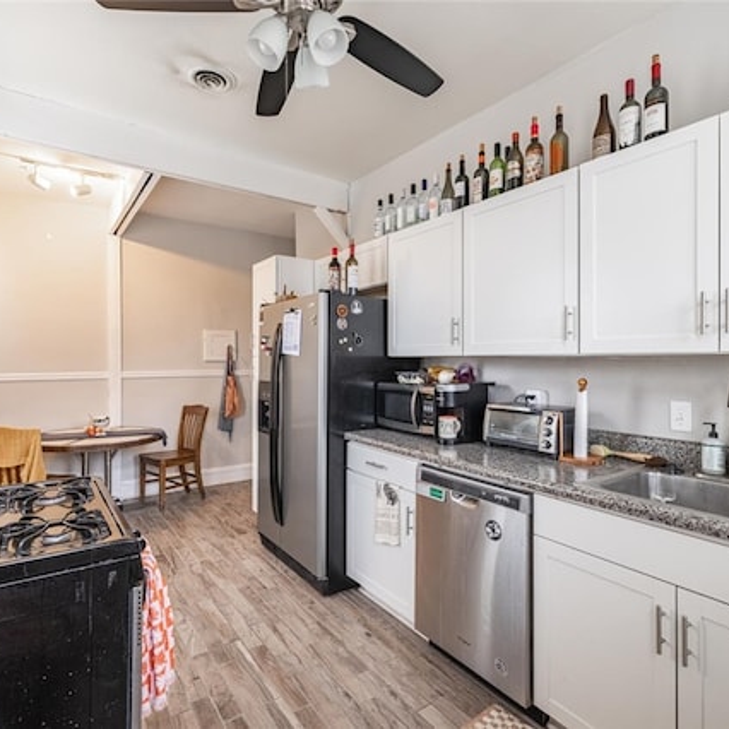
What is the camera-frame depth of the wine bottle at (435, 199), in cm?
262.5
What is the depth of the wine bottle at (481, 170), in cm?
238.9
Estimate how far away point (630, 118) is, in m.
1.749
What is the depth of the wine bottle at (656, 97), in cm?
167.5
